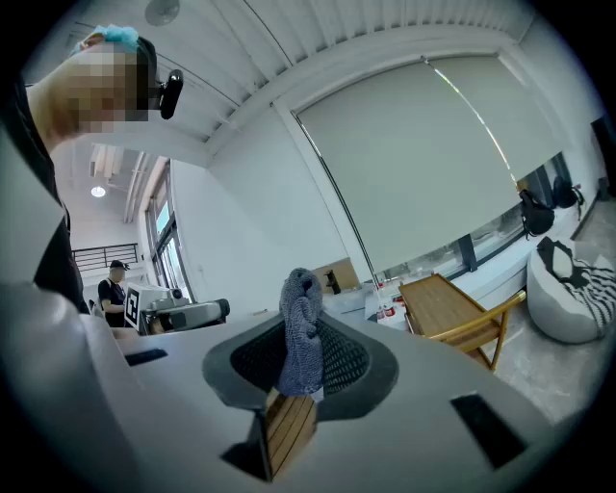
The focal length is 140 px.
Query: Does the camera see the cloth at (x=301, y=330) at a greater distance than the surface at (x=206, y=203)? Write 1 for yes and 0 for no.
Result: 0
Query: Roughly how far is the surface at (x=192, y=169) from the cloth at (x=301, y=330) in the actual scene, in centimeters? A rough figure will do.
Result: 268 cm
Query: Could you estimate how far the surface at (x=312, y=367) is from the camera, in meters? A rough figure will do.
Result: 0.08 m
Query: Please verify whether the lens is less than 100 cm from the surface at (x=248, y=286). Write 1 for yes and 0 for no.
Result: 0
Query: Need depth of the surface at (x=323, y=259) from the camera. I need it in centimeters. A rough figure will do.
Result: 111 cm
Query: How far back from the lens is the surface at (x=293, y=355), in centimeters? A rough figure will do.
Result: 8 cm
